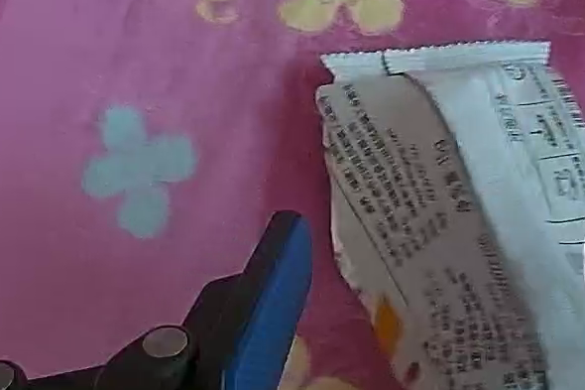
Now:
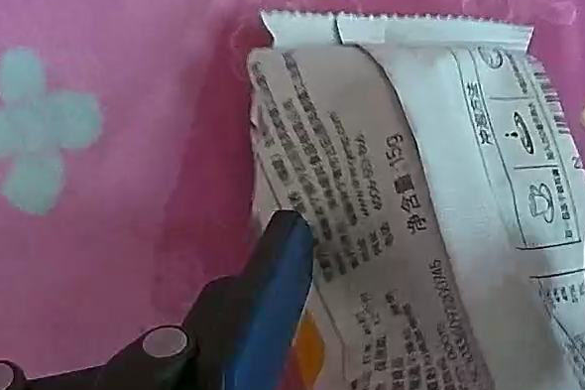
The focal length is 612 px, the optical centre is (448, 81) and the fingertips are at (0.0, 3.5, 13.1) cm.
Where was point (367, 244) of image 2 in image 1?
[426, 230]
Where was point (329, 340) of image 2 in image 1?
[403, 314]
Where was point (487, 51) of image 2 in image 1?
[511, 66]
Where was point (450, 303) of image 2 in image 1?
[496, 267]
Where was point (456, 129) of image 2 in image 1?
[490, 132]
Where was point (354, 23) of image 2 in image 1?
[398, 56]
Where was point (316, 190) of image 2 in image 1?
[382, 192]
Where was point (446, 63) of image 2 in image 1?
[477, 79]
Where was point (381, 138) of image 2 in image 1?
[430, 144]
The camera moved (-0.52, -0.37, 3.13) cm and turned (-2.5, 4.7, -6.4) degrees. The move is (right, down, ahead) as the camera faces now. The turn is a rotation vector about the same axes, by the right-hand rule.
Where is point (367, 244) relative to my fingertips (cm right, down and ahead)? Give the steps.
In image 1: (426, 230)
Lens distortion: small
With the camera's turn undone = (426, 230) rotated by (2.5, -4.7, 6.4) degrees = (361, 197)
Parallax in y = 197 - 244 = -47 px
Pixels from centre = 197 - 81 = 116 px
Depth = (focal length × move down - pixels from centre × move ahead) / parallax = (612 × (-0.37) - 116 × 3.13) / (-47) = (-226.44 - 363.08) / (-47) = -589.52 / (-47) = 12.5 cm
Right of the camera = (x - centre x) × depth / focal length = (367 - 448) × 12.5 / 612 = -1.7 cm
Down from the camera = (y - centre y) × depth / focal length = (244 - 81) × 12.5 / 612 = 3.3 cm
From the fingertips = (right, down, depth) - fingertips = (-1.7, 3.3, 12.5) - (0.0, 3.5, 13.1) = (-1.7, -0.2, -0.6) cm
If I closed now, would that point be between the fingertips? yes
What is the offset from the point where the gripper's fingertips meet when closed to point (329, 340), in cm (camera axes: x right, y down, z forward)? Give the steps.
In image 1: (403, 314)
Lens distortion: too large to triangulate
Estimated depth ≈ 11.5 cm
Right of the camera ≈ -2.4 cm
Down from the camera ≈ 5.3 cm
From the fingertips = (right, down, depth) - fingertips = (-2.4, 5.3, 11.5) - (0.0, 3.5, 13.1) = (-2.4, 1.8, -1.6) cm
If I closed now, would that point be between the fingertips? maybe
